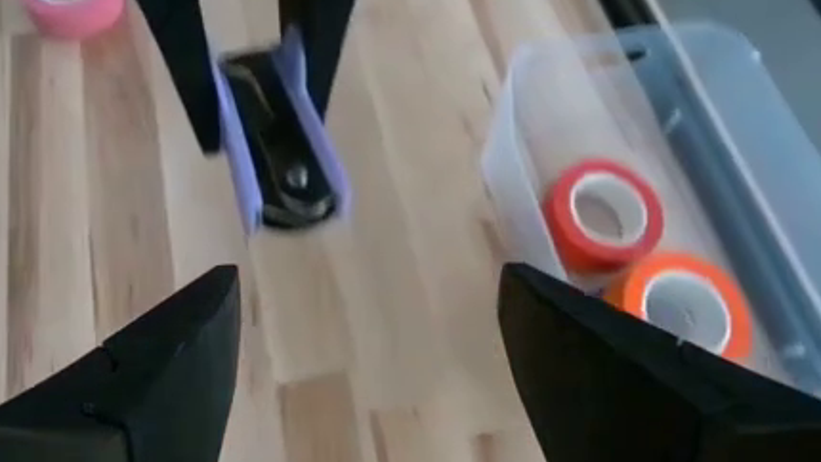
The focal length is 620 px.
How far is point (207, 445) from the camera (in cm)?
8.5
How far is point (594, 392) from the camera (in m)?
0.076
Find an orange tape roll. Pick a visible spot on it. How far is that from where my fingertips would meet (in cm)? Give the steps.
Where the fingertips would meet: pixel (380, 288), depth ≈ 10.9 cm
Orange tape roll: pixel (676, 289), depth ≈ 30.4 cm
Forward = object depth − fingertip depth = 30.4 − 10.9 = 19.5 cm
Right of the fingertips ≈ 16.6 cm
Down from the fingertips ≈ 3.4 cm
Straight-line distance = √(forward² + right² + down²) = √(19.5² + 16.6² + 3.4²) = 25.8 cm
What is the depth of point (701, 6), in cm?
158.5
